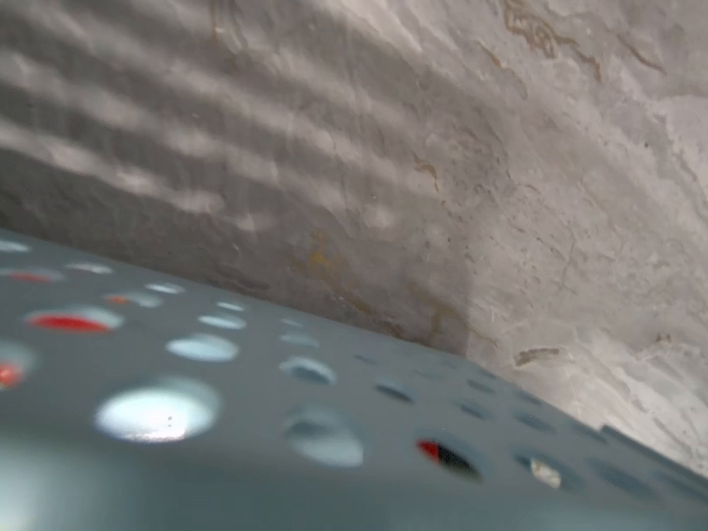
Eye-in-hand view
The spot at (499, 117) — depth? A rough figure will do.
It's roughly 11cm from the lens.
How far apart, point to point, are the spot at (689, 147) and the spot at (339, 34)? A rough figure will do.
18cm or so.
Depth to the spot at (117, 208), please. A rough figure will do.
8cm or so.
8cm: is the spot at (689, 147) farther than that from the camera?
yes
